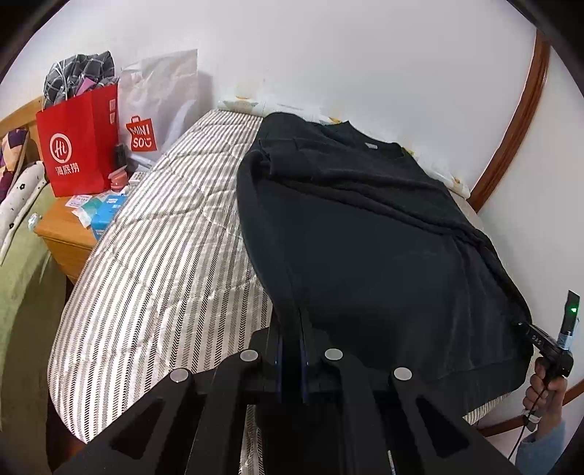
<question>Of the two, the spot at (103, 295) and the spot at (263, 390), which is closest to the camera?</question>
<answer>I'd say the spot at (263, 390).</answer>
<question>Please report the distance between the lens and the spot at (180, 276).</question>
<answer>I'd estimate 170 millimetres.</answer>
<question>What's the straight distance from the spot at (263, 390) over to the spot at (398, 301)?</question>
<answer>approx 157 millimetres</answer>
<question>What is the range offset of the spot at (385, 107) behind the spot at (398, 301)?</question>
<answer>About 309 millimetres.</answer>
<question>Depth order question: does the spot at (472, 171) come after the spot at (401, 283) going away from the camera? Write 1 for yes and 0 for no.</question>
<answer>1</answer>
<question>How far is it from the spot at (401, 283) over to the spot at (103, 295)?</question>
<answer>Estimated: 267 millimetres.</answer>
